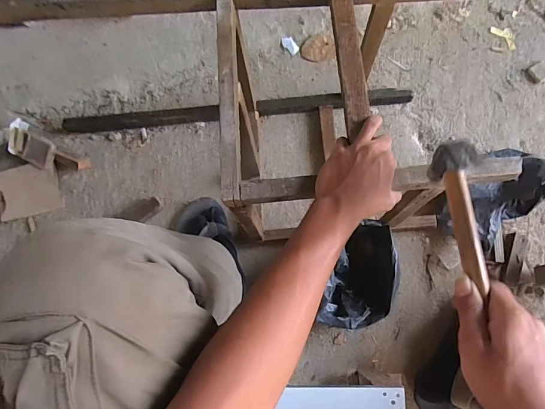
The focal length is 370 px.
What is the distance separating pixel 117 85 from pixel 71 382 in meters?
0.769

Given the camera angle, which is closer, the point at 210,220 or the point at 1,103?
the point at 210,220

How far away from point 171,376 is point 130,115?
684 mm

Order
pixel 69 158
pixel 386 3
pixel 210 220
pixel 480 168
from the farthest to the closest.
pixel 69 158, pixel 210 220, pixel 386 3, pixel 480 168

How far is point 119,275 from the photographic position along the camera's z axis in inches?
10.60

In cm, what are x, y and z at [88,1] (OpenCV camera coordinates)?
(-24.9, -27.7, 54.5)

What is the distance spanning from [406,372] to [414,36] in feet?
2.479

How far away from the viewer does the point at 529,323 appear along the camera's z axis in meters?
0.274

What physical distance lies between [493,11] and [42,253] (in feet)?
3.475

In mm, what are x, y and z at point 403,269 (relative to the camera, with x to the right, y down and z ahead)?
(268, 134, 730)

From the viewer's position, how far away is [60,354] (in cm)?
23.6

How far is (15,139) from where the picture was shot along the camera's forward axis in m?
0.855

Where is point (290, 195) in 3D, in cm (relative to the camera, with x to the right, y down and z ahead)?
(2.3, -1.0, 44.9)

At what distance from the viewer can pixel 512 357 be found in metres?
0.260

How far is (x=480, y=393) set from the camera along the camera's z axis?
27.2cm

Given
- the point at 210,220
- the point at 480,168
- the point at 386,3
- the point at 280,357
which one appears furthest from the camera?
the point at 210,220

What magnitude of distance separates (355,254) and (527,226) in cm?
38.0

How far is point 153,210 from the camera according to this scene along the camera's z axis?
79.2 centimetres

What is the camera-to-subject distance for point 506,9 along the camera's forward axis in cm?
87.8

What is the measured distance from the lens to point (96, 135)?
2.843 ft

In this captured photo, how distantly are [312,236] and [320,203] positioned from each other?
48 millimetres

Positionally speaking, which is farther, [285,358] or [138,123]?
[138,123]

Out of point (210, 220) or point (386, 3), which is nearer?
point (386, 3)
